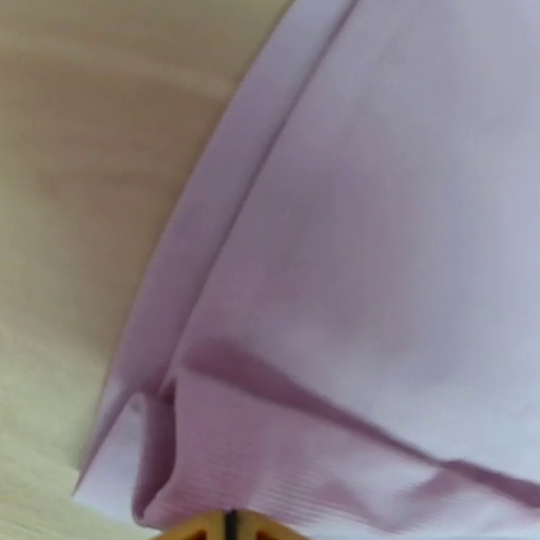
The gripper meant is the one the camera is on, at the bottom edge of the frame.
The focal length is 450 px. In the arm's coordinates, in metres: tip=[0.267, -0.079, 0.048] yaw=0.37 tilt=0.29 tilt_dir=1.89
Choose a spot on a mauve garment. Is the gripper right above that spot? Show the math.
Mauve garment: at (381, 349)
Going straight down, the gripper lands at: (231, 456)
Offset right in the picture ≈ 0.045 m
Offset up in the picture ≈ 0.030 m
Picture right, in the arm's axes = (cos(yaw), sin(yaw)) = (cos(0.37), sin(0.37)) = (0.932, 0.362)
Picture up, in the arm's axes = (-sin(yaw), cos(yaw)) = (-0.362, 0.932)
Move = offset right × picture right + offset up × picture up = 0.045 × (0.932, 0.362) + 0.030 × (-0.362, 0.932) = (0.031, 0.044) m
Goal = tip + move = (0.267, -0.079) + (0.031, 0.044) = (0.298, -0.035) m
Distance to move = √(0.031² + 0.044²) = 0.054 m
Lined up (within 0.02 m)? 0.054 ≥ 0.02, so no
